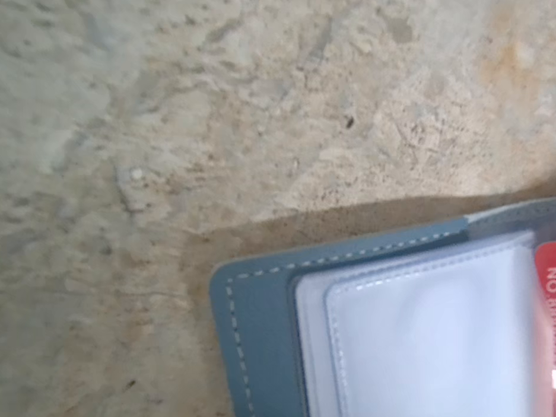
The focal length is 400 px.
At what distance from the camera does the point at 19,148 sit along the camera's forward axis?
0.08 metres

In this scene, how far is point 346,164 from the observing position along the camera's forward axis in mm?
89

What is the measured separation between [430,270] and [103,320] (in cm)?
6.7

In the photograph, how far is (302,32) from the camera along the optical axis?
88 mm

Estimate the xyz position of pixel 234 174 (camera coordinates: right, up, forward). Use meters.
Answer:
(-0.008, 0.006, 0.085)

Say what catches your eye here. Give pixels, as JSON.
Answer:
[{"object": "clear sleeve", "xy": [424, 371]}]

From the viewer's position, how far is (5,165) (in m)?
0.08

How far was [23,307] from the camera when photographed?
7.9 cm

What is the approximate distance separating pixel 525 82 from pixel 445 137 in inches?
1.05

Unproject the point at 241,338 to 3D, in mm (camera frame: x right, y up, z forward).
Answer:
(-7, -26, 83)

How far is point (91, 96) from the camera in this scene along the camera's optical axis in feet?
0.27

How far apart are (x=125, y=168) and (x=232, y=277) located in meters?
0.03

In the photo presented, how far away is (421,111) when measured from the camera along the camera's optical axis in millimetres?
92

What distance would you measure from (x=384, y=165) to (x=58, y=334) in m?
0.07

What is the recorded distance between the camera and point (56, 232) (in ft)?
0.26
